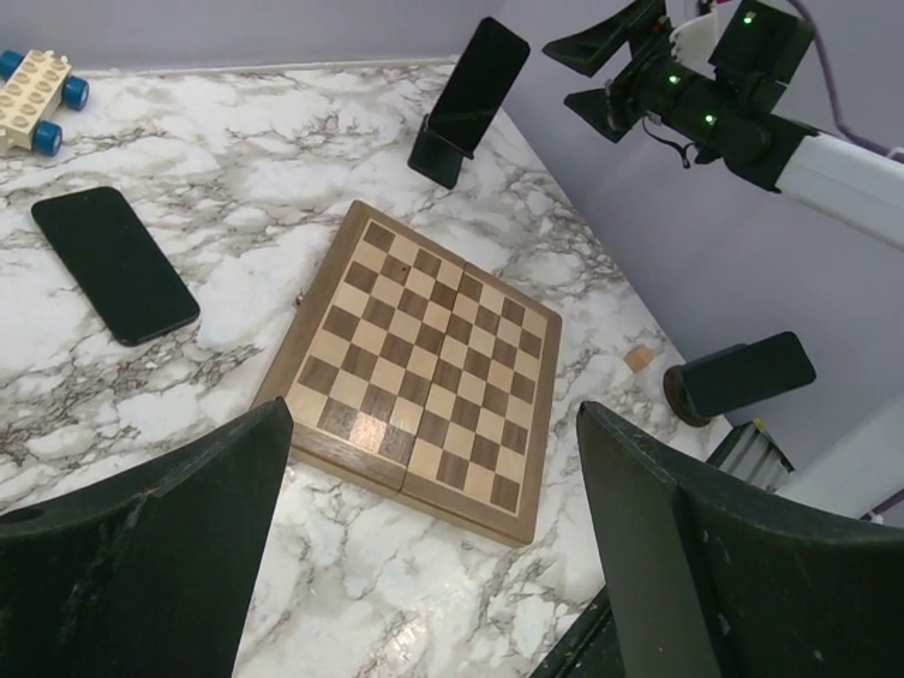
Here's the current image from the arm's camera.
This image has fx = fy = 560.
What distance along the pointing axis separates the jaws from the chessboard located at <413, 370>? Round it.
Roughly 25 centimeters ahead of the tips.
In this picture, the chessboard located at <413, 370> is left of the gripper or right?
Confirmed: left.
